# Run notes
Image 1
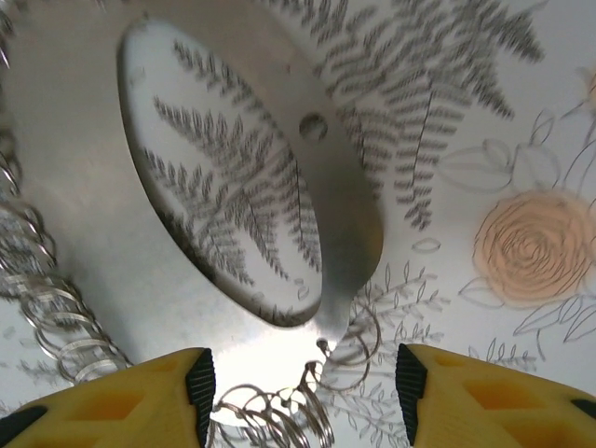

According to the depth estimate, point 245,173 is 0.127 meters from the camera.
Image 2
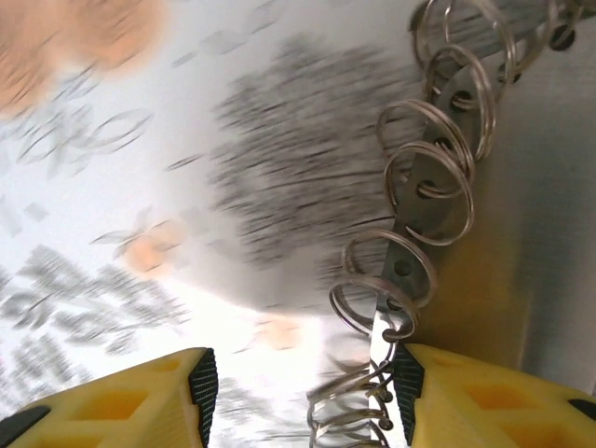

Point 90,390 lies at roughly 0.069 meters from the camera.
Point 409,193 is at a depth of 0.085 meters.
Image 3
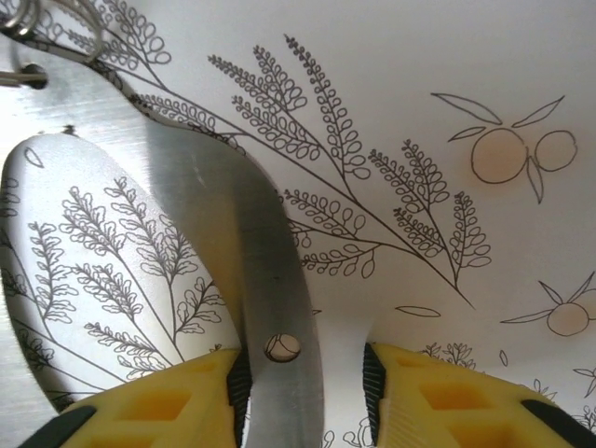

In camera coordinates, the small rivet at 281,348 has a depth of 0.091 meters.
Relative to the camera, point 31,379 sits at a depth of 0.095 meters.
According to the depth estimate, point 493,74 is 0.065 meters from the camera.
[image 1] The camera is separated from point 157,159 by 0.129 meters.
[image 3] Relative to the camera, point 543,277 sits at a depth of 0.083 meters.
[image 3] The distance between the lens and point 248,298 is 0.084 meters.
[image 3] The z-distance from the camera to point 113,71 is 0.064 meters.
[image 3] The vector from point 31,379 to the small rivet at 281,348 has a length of 0.067 meters.
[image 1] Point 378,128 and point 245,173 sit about 0.048 meters from each other.
